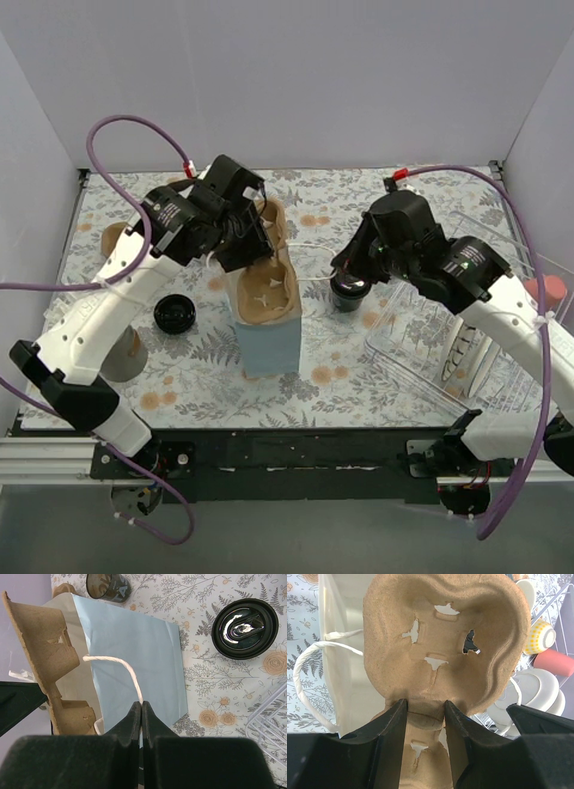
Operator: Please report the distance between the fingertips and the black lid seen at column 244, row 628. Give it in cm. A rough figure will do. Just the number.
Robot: 21
